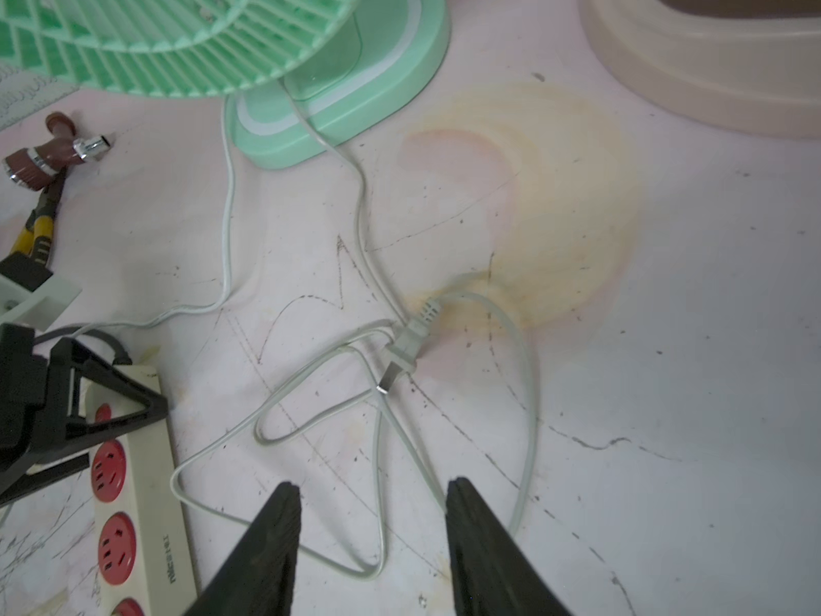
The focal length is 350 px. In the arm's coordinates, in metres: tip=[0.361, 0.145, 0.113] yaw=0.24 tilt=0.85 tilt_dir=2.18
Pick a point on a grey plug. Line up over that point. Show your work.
Grey plug: at (406, 342)
Going straight down, the gripper lands at: (441, 463)
Gap right in the picture ≈ -0.013 m
Gap up in the picture ≈ 0.059 m
Picture right, in the arm's axes = (cos(yaw), sin(yaw)) = (cos(0.24), sin(0.24)) = (0.971, 0.238)
Picture up, in the arm's axes = (-sin(yaw), cos(yaw)) = (-0.238, 0.971)
Move = gap right × picture right + gap up × picture up = -0.013 × (0.971, 0.238) + 0.059 × (-0.238, 0.971) = (-0.027, 0.054) m
Goal = tip + move = (0.361, 0.145) + (-0.027, 0.054) = (0.334, 0.199) m
Length of the move = √((-0.027)² + 0.054²) = 0.060 m
Already lined up (within 0.02 m)? 0.060 ≥ 0.02, so no
